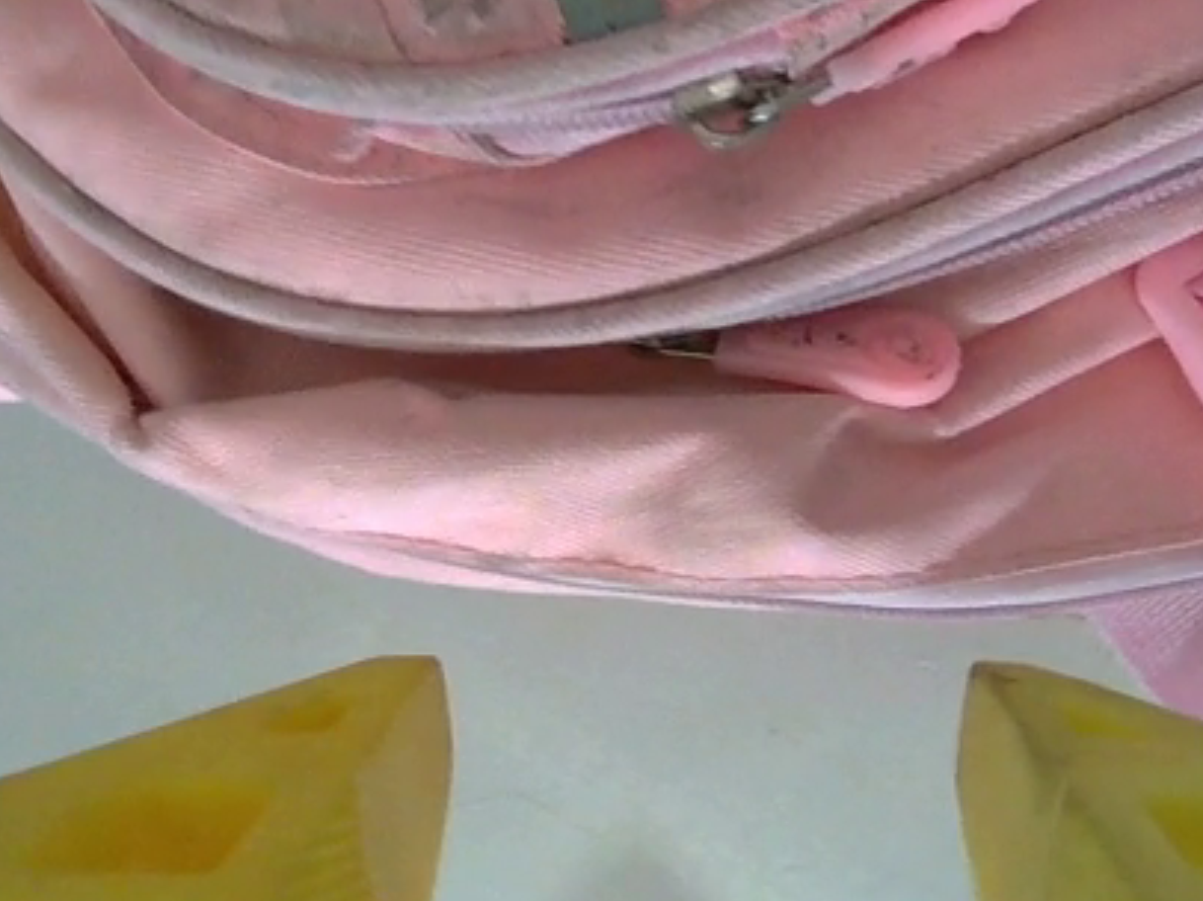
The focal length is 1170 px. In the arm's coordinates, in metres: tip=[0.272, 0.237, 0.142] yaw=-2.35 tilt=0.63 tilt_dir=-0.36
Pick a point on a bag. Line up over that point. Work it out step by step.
Bag: at (727, 481)
Going straight down, the gripper lands at: (895, 549)
Gap right in the image ≈ -0.011 m
Gap up in the image ≈ 0.016 m
Image right, in the arm's axes = (cos(yaw), sin(yaw)) = (cos(-2.35), sin(-2.35)) = (-0.703, -0.711)
Image up, in the arm's axes = (-sin(yaw), cos(yaw)) = (0.711, -0.703)
Move = gap right · image right + gap up · image up = -0.011 · (-0.703, -0.711) + 0.016 · (0.711, -0.703) = (0.019, -0.003) m
Goal = tip + move = (0.272, 0.237) + (0.019, -0.003) = (0.291, 0.234) m
Length of the move = √(0.019² + (-0.003)²) = 0.019 m
Lined up before the move (within 0.02 m)? 0.019 < 0.02, so yes
